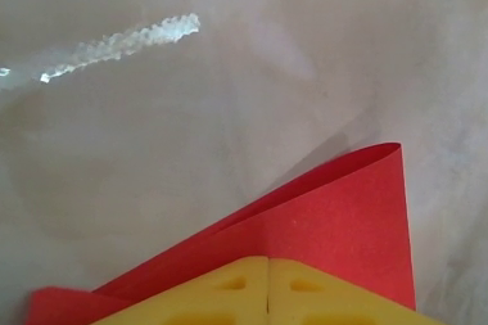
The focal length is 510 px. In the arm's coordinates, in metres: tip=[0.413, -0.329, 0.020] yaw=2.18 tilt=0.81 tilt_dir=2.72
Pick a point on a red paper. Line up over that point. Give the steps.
Red paper: pixel (337, 220)
Spot straight below the gripper: (257, 278)
Offset right in the picture ≈ 0.019 m
Offset up in the picture ≈ 0.008 m
Picture right, in the arm's axes = (cos(yaw), sin(yaw)) = (cos(2.18), sin(2.18)) = (-0.572, 0.820)
Picture up, in the arm's axes = (-sin(yaw), cos(yaw)) = (-0.820, -0.572)
Move = offset right × picture right + offset up × picture up = 0.019 × (-0.572, 0.820) + 0.008 × (-0.820, -0.572) = (-0.017, 0.011) m
Target = tip + move = (0.413, -0.329) + (-0.017, 0.011) = (0.396, -0.318) m
Distance to move = √((-0.017)² + 0.011²) = 0.02025 m
Lined up before the move (within 0.02 m)? 0.02025 ≥ 0.02, so no
